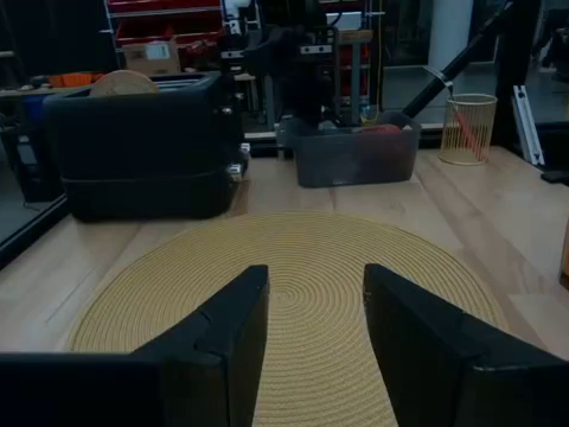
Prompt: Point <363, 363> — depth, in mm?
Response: 279 millimeters

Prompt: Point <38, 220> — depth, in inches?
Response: 21 inches

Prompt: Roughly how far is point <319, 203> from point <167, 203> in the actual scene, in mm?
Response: 206 millimeters

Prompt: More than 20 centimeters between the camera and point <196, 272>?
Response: yes

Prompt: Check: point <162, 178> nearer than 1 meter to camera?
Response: yes

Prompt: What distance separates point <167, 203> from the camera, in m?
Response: 0.51 meters

